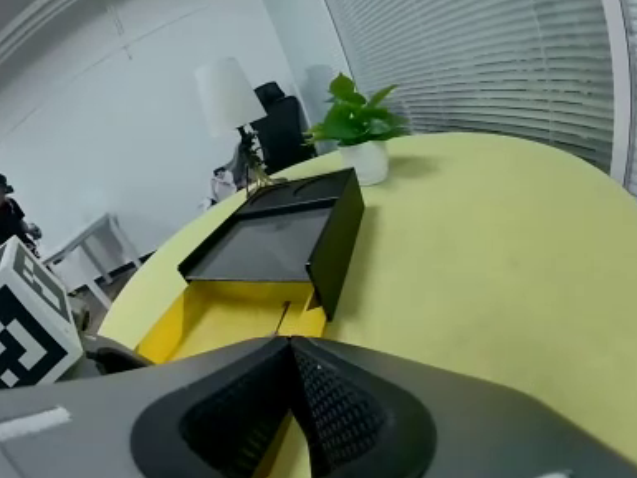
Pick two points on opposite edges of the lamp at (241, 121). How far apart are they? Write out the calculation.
True size ~ 13.5 cm
Endpoints: (215, 134), (264, 110)
Apparent size = sqrt((264 - 215)**2 + (134 - 110)**2) = 55 px
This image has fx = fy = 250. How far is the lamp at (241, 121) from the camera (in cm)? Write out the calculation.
Depth = focal length * true size / apparent size = 250 * 13.5 / 55 = 61.4 cm
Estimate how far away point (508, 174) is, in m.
0.353
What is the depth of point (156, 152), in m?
2.312
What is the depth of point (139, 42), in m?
1.937
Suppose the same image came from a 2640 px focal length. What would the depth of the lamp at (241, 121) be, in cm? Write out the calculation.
Depth = focal length * true size / apparent size = 2640 * 13.5 / 55 = 648.0 cm
